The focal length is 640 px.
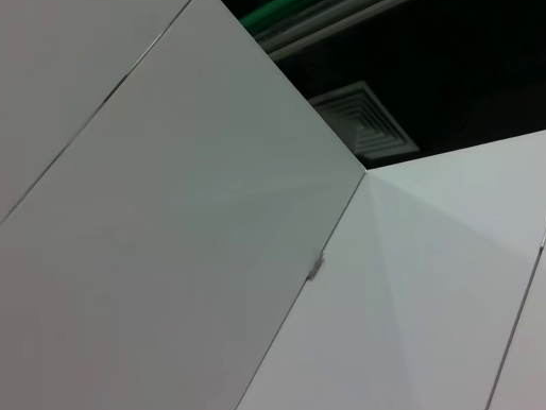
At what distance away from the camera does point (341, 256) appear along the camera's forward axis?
0.977 meters

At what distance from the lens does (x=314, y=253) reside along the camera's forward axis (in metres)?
1.012

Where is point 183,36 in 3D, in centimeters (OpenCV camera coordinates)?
(-12.6, -23.8, 91.2)

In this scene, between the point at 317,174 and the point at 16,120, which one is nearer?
the point at 16,120

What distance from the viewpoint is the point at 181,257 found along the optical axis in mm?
866

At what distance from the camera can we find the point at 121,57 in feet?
2.782

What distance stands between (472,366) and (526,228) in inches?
7.33

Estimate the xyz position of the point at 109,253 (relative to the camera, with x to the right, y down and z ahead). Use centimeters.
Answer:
(-20.0, 5.9, 80.8)

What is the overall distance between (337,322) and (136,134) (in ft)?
1.199

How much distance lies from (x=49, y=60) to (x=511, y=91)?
6.208ft

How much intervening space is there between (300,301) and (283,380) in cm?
14.0

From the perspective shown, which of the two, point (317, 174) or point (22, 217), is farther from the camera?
point (317, 174)

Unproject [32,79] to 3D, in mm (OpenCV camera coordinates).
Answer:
(-282, -149, 775)

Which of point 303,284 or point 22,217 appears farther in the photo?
point 303,284

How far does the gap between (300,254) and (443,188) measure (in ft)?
0.786

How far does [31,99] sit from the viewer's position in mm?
772

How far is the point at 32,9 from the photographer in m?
0.784

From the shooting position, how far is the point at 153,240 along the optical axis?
0.845 m

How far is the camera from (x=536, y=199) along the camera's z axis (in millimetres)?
767

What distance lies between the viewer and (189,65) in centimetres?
91.2

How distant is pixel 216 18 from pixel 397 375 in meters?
0.566
